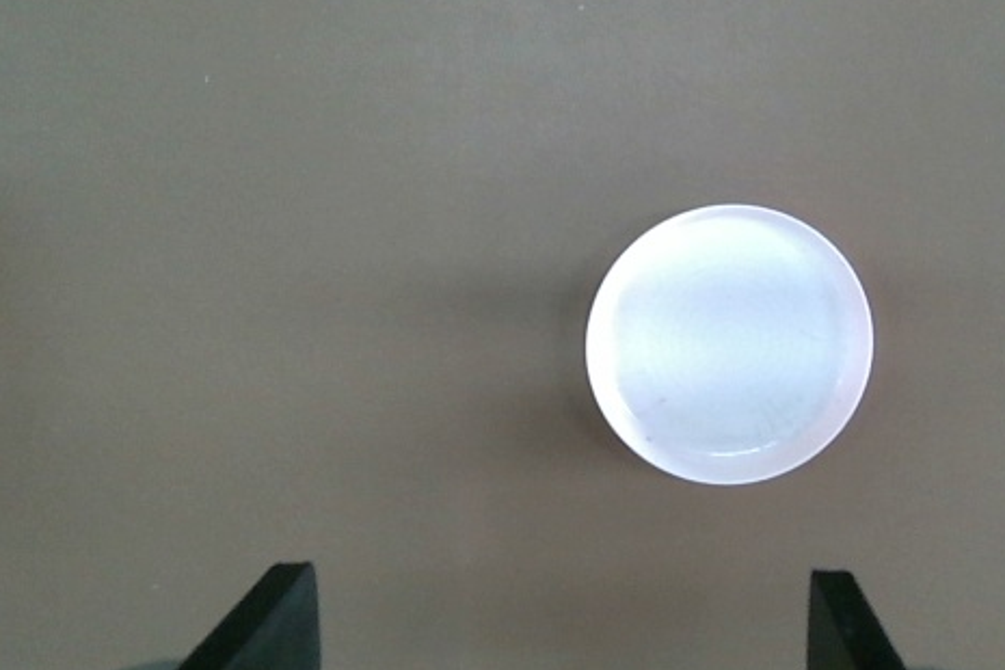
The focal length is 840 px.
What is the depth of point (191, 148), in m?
0.53
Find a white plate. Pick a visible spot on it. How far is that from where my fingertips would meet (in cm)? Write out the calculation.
Where the fingertips would meet: pixel (570, 589), depth ≈ 16.4 cm
White plate: pixel (729, 325), depth ≈ 55.1 cm
Ahead = object depth − fingertip depth = 55.1 − 16.4 = 38.7 cm
Right of the fingertips ≈ 7.9 cm
Down from the fingertips ≈ -3.3 cm
Total distance = √(ahead² + right² + down²) = √(38.7² + 7.9² + (-3.3)²) = 39.6 cm
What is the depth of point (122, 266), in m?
0.54
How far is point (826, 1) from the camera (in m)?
0.53
